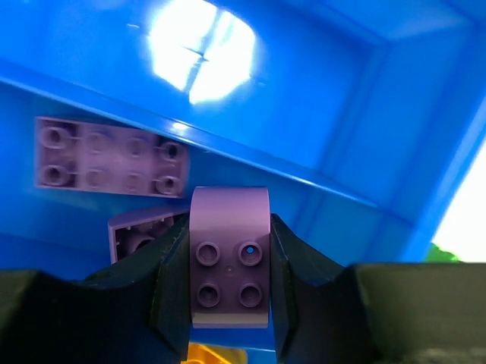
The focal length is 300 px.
- If the image were rotated by four quarter turns, would the purple brick @ (132,229) sit on the right or left?
A) right
B) left
- B) left
- After a horizontal flip of the picture, which one should I tell a viewer is the rightmost, the purple lego @ (230,218) or the purple brick @ (132,229)?
A) the purple lego
B) the purple brick
- B) the purple brick
